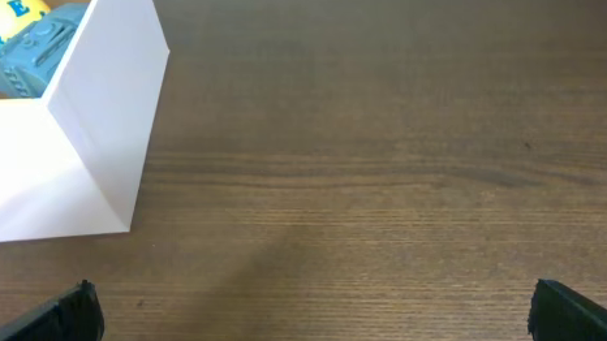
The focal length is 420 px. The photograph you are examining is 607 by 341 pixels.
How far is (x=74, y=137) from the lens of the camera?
0.203 meters

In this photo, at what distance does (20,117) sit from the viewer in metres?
0.184

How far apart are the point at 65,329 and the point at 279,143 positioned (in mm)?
222

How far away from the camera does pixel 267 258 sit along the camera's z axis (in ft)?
0.794

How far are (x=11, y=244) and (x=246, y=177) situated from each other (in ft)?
0.477

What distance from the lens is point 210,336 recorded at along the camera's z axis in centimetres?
21.6

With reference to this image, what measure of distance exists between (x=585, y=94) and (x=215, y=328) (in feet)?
1.032

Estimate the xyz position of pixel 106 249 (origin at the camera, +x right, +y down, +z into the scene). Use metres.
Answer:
(-0.115, 0.046, 0.249)

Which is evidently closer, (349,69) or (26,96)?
(26,96)

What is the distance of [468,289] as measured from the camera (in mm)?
227

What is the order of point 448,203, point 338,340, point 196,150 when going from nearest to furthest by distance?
point 338,340 < point 448,203 < point 196,150

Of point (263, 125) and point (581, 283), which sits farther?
point (263, 125)

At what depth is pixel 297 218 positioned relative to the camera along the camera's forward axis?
25.8cm

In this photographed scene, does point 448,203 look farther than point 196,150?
No

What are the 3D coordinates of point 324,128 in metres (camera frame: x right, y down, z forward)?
(0.016, -0.031, 0.306)

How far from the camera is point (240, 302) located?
226 millimetres

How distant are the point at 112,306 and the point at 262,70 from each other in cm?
21.0

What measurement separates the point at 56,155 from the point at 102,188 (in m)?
0.032

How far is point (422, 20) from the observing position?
15.49 inches

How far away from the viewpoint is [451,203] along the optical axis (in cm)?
26.1

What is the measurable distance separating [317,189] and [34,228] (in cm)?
16.8

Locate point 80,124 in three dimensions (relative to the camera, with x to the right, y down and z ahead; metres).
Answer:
(-0.110, -0.023, 0.207)

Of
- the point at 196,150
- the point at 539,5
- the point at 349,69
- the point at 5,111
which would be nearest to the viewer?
the point at 5,111
